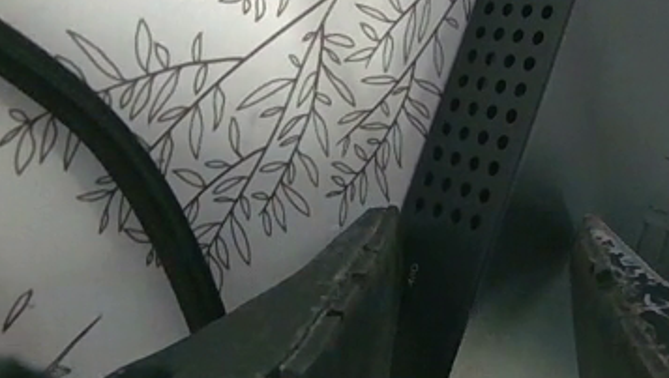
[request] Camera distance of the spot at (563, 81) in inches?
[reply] 5.5
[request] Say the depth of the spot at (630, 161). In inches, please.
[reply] 6.1
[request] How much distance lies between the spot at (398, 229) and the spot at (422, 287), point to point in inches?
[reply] 0.6
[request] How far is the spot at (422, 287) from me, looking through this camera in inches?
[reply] 5.8
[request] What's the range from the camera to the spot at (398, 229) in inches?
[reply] 5.5
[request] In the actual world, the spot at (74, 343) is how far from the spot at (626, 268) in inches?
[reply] 3.2
